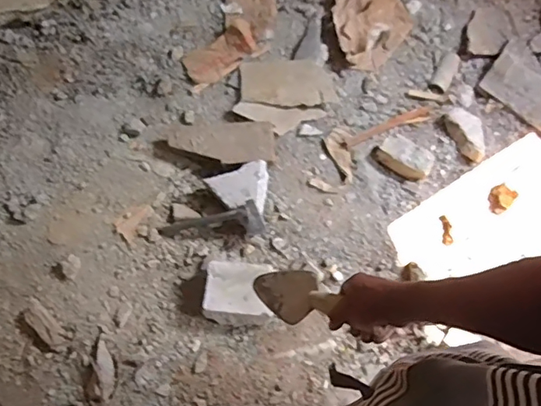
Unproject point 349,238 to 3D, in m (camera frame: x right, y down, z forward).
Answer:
(0.202, 0.092, 1.319)

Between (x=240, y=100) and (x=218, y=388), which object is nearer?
(x=218, y=388)

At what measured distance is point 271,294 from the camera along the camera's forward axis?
0.84 meters

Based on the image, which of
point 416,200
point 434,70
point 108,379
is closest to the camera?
point 108,379

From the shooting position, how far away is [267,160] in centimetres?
132.4

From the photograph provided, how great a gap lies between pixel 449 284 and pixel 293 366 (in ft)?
2.53

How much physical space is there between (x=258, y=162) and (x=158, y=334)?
0.50 m

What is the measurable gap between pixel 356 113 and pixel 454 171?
30.2 centimetres

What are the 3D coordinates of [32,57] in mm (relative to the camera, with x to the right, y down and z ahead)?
(-669, -405, 1476)

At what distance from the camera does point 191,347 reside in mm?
1248

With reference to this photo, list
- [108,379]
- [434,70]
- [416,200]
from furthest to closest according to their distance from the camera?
[434,70] > [416,200] > [108,379]

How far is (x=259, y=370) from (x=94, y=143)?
74.5 cm

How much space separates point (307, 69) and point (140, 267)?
0.70 meters

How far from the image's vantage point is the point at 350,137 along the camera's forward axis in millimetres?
1386

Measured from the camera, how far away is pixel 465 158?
138.1 cm

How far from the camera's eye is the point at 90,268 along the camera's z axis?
4.256ft

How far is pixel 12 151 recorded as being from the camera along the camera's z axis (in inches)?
54.63

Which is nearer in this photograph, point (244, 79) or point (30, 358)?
point (30, 358)

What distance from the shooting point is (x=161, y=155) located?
1393mm

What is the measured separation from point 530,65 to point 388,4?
0.43 metres

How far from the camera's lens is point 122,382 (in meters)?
1.22

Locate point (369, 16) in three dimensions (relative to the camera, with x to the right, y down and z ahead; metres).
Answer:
(0.277, -0.518, 1.493)

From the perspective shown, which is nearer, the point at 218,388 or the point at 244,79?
the point at 218,388
